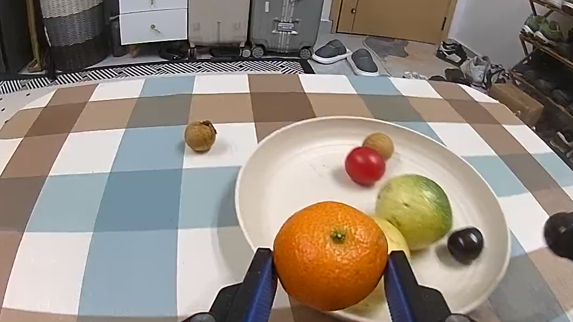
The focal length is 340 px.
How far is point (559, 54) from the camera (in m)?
1.23
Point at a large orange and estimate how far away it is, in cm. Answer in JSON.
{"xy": [331, 254], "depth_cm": 10.6}
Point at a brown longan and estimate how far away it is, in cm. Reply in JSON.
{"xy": [200, 136], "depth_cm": 26.2}
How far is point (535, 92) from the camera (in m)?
1.39
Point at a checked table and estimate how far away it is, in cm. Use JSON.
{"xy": [66, 222], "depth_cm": 18.8}
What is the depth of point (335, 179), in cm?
27.0
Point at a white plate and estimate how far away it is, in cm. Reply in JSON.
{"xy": [284, 179], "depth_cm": 25.7}
